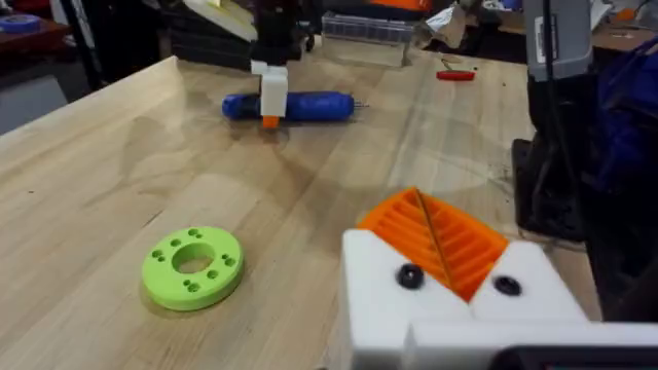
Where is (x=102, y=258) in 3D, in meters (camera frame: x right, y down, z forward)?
(-0.219, 0.068, 0.366)

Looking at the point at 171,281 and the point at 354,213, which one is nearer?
the point at 171,281

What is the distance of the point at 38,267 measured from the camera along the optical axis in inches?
14.00

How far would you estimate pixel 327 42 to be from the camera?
829 millimetres

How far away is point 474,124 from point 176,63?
23.97 inches

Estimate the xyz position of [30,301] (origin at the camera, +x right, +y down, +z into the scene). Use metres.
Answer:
(-0.258, 0.099, 0.326)

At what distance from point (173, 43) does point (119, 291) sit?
615 millimetres

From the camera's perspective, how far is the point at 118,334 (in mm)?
304

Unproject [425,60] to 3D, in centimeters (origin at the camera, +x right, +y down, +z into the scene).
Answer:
(22.9, -29.8, 86.8)

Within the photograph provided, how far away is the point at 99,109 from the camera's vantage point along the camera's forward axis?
24.18 inches

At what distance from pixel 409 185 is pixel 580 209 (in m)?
0.190

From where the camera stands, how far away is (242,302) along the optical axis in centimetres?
33.3

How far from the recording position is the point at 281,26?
485mm

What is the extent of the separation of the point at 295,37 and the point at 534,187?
0.367 m

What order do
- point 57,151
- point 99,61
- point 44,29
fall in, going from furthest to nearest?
point 99,61, point 44,29, point 57,151

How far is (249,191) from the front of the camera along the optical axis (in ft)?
1.503

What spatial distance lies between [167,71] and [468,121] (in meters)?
0.585

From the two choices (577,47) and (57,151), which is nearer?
(577,47)

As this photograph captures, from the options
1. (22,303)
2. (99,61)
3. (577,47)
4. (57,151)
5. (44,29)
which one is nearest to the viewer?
(22,303)

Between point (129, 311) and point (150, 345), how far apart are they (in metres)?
0.042

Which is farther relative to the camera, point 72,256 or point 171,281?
point 72,256

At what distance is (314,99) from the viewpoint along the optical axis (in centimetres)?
58.0

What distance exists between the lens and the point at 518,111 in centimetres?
67.0
